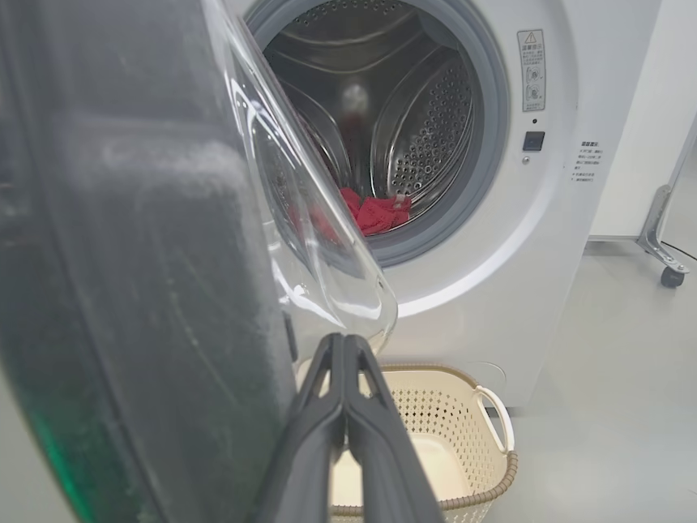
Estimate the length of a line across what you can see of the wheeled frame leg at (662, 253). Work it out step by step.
Physical size ≈ 22.9 cm
Endpoints: (651, 205), (670, 287)
Size in the image = √((670 − 651)² + (287 − 205)²) = 84 px
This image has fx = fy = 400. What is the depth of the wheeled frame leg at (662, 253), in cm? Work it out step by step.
Depth = focal length × physical size / size in the image = 400 × 22.9 / 84 = 109.0 cm
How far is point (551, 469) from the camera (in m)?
0.585
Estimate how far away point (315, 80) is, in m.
0.724
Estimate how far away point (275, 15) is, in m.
0.380
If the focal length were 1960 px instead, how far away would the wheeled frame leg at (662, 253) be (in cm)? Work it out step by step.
Depth = focal length × physical size / size in the image = 1960 × 22.9 / 84 = 534.3 cm
